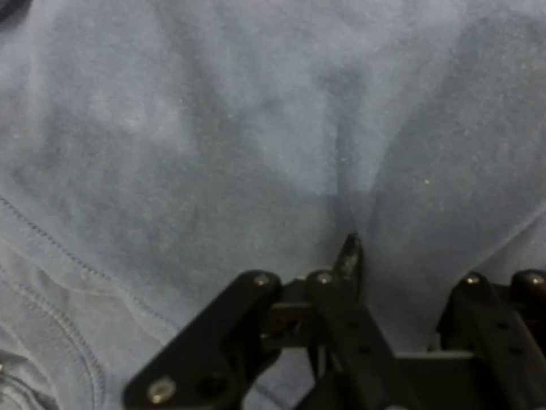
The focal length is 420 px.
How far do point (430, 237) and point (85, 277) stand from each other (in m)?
0.143

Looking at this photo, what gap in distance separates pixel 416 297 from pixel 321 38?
3.88 inches

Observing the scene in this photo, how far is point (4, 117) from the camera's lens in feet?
0.592

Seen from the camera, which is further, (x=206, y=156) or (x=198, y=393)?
(x=206, y=156)

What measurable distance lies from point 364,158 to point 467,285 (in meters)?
0.061

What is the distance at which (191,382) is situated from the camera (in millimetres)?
87

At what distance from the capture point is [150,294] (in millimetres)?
180

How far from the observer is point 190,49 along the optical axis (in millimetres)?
165

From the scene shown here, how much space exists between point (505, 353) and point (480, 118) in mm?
90

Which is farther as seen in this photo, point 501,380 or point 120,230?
point 120,230

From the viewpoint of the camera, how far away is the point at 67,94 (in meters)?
0.172

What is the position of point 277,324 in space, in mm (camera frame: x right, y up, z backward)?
(1, -30, -105)

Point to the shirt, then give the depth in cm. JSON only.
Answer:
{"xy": [267, 171], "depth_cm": 16.1}

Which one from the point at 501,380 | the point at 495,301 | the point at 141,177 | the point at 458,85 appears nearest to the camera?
the point at 501,380

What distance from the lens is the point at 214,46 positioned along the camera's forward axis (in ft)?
0.533

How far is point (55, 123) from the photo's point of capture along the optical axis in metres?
0.175

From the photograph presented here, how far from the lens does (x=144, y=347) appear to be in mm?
192

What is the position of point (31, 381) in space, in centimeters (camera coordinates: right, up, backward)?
(-12.0, -8.8, -21.4)
